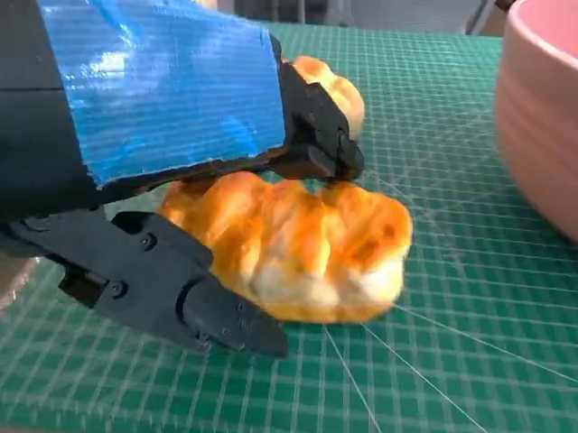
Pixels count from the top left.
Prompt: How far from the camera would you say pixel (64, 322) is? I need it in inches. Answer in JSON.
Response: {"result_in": 6.0}

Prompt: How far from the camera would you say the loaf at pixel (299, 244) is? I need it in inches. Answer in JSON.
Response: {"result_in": 5.0}

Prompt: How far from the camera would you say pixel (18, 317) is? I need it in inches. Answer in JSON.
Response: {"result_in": 6.0}

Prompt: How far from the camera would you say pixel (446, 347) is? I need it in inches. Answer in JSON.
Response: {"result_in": 5.9}

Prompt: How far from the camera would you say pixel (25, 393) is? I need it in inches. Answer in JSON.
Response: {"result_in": 5.2}

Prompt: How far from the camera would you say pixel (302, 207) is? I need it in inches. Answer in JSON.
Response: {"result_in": 5.4}

